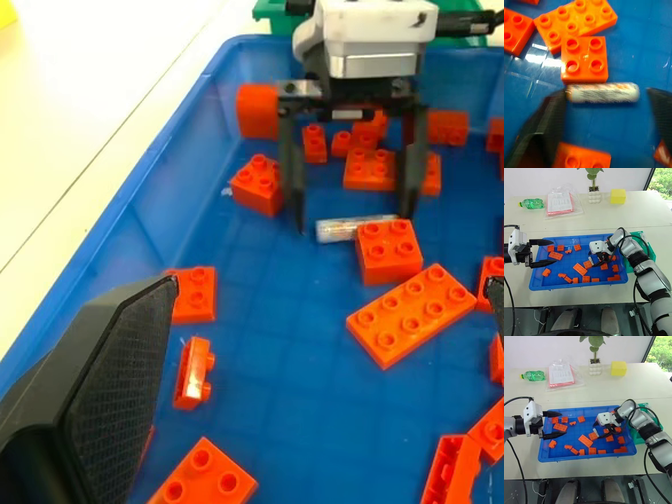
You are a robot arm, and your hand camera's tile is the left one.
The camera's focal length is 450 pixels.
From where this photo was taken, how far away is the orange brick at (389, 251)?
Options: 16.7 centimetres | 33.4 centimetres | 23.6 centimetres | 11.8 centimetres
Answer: 23.6 centimetres
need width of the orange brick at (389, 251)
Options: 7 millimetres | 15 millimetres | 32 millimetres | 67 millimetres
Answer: 32 millimetres
